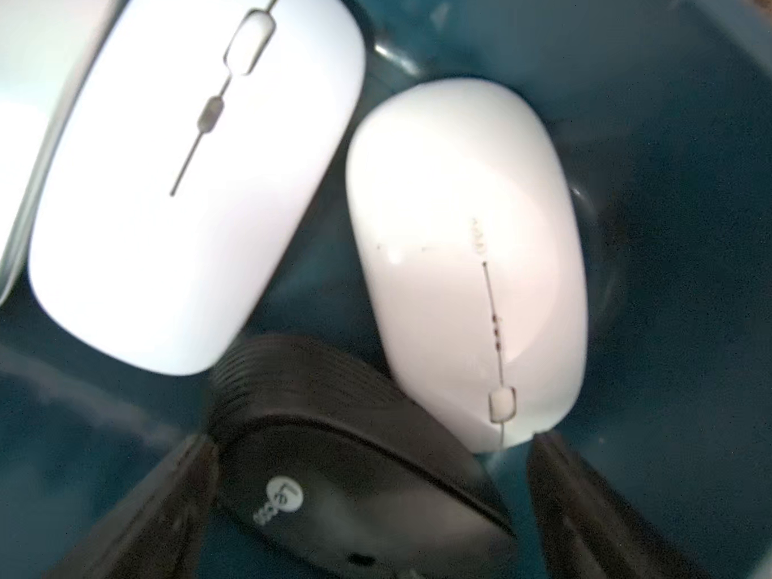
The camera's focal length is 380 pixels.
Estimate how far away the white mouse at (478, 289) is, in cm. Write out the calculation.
Actual span ≈ 9.8 cm
Edges: (433, 82), (513, 445)
Span in the image = √((513 - 433)² + (445 - 82)²) = 372 px
Distance = focal length · actual span / span in the image = 380 · 9.8 / 372 = 10.0 cm
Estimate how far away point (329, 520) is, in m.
0.094
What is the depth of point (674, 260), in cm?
11.4
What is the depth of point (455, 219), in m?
0.095
